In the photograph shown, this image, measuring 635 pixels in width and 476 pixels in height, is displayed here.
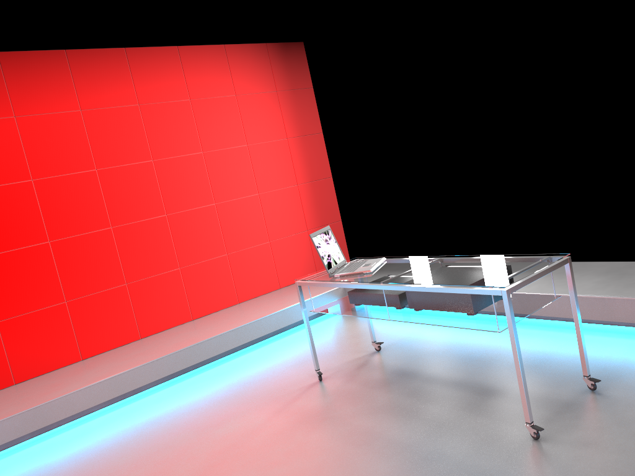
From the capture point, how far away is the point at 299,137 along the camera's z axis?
5903 mm

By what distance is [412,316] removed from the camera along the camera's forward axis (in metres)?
2.91

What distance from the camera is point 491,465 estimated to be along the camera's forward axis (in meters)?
2.26

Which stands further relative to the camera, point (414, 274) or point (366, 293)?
point (366, 293)

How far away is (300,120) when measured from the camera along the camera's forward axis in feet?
19.4

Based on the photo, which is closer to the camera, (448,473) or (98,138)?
(448,473)

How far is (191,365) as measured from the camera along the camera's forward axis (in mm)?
4209

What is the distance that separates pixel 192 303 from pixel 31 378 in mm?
1425

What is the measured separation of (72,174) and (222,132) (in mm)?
1463

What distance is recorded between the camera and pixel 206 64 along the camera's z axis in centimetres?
527

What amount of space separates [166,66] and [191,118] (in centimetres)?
50

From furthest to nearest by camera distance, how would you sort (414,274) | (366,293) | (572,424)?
(366,293) → (414,274) → (572,424)

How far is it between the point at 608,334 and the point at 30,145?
4.34 m

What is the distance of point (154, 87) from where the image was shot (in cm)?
495

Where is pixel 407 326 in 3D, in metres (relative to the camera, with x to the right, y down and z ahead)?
(0.71, 0.70, 4.32)

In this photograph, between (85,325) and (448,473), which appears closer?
(448,473)

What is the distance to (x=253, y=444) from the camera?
291 cm

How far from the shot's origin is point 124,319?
4706mm

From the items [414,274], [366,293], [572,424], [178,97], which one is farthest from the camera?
[178,97]

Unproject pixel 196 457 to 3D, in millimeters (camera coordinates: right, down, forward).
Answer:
(-641, 1160, 2909)

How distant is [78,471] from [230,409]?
903mm

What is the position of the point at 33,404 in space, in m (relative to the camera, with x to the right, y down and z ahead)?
(-1.86, 1.09, 3.60)

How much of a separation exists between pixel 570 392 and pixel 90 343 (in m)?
3.61
